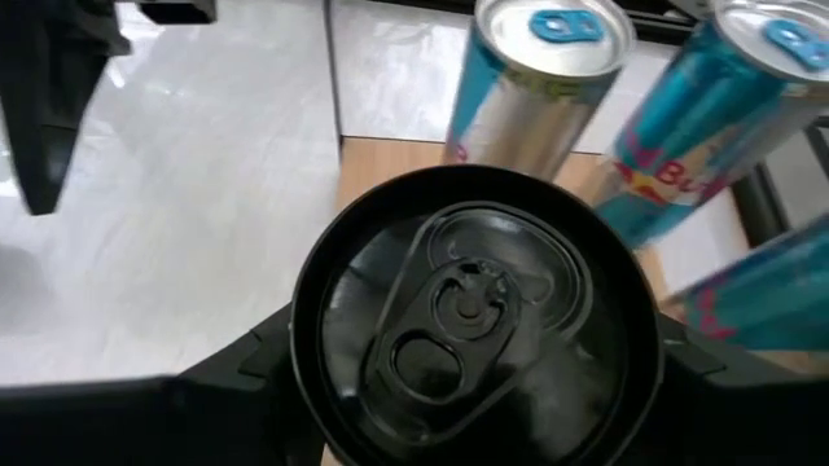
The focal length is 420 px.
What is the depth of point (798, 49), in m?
0.14
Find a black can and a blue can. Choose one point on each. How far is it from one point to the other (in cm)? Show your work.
Black can: at (476, 348), depth ≈ 6.5 cm
Blue can: at (755, 306), depth ≈ 13.3 cm
Gap in the image plane ≈ 10.0 cm
Depth gap = 13.3 - 6.5 = 6.8 cm
Distance = √(gap in the image plane² + depth gap²) = √(10.0² + 6.8²) = 12.1 cm
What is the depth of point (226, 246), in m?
0.29
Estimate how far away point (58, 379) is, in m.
0.24
